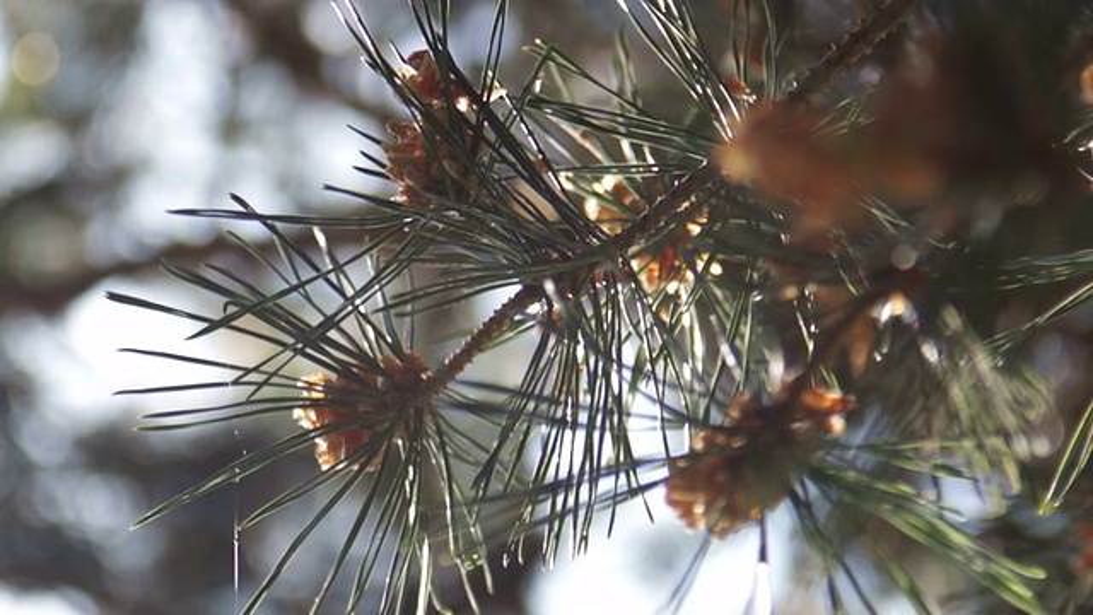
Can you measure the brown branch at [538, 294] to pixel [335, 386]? ~0.042 m.
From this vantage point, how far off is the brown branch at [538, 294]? ~0.372 m.
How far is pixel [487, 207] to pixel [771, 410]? ~0.064 m.
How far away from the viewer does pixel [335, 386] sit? ~0.380 m.
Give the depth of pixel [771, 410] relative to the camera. ~0.346 m.
